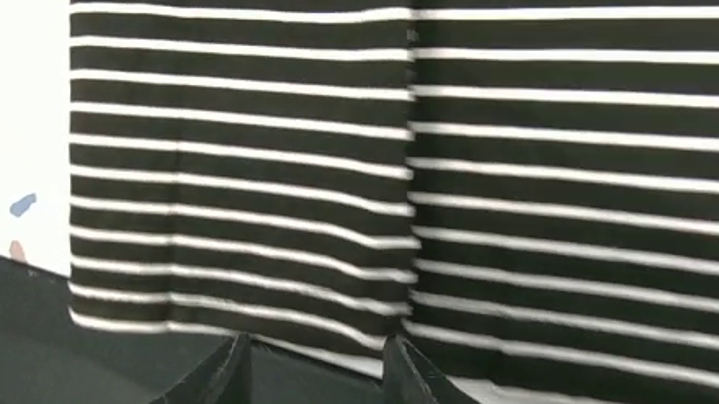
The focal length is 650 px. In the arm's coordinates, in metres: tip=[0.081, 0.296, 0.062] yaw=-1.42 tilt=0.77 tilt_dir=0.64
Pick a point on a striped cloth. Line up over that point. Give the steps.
Striped cloth: at (597, 51)
Spot straight below the gripper: (381, 309)
Offset right in the image: about 0.053 m
Offset up in the image: about 0.070 m
Image right, in the arm's axes = (cos(yaw), sin(yaw)) = (cos(-1.42), sin(-1.42)) = (0.150, -0.989)
Image up, in the arm's axes = (-sin(yaw), cos(yaw)) = (0.989, 0.150)
Move = offset right * image right + offset up * image up = 0.053 * (0.150, -0.989) + 0.070 * (0.989, 0.150) = (0.077, -0.042) m
New position = tip + move = (0.081, 0.296) + (0.077, -0.042) = (0.158, 0.254) m
Length of the move = sqrt(0.077^2 + (-0.042)^2) = 0.088 m
Lined up to begin with (within 0.02 m)? 0.088 >= 0.02, so no
